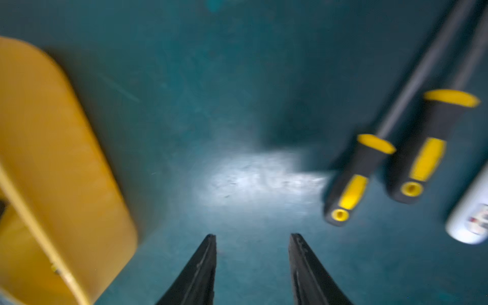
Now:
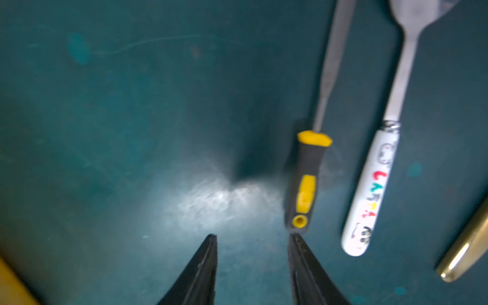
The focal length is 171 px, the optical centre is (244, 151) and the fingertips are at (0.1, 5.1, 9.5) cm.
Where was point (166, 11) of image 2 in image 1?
out of view
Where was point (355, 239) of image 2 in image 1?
[474, 223]
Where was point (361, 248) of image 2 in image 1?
[479, 235]
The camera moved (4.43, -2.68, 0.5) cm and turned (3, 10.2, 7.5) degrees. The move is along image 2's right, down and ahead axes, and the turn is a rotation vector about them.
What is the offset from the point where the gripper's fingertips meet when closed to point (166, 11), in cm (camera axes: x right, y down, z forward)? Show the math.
In image 1: out of view, so can't triangulate
Depth by eye ~ 9.2 cm
Right of the camera ~ -4.2 cm
Down from the camera ~ -7.1 cm
Offset = (right, down, depth) - fingertips = (-4.2, -7.1, 9.2) - (0.1, 5.1, 9.5) = (-4.3, -12.2, -0.3) cm
Would the fingertips close on that exact spot? no
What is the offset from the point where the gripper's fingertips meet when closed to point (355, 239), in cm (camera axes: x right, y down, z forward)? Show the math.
In image 1: (474, 223)
Lens distortion: small
Corrected for the turn = (474, 223) rotated by (-3, -10.2, -7.5) degrees = (413, 195)
Parallax in x = 413 - 355 = 58 px
Pixels from centre = 413 - 244 = 169 px
Depth = (focal length * move right - pixels from centre * move ahead) / parallax = (171 * 4.43 - 169 * 0.5) / 58 = (757.53 - 84.5) / 58 = 673.03 / 58 = 11.6 cm
Right of the camera ~ 7.6 cm
Down from the camera ~ 5.6 cm
Offset = (right, down, depth) - fingertips = (7.6, 5.6, 11.6) - (0.1, 5.1, 9.5) = (7.5, 0.5, 2.1) cm
Would the fingertips close on that exact spot? no
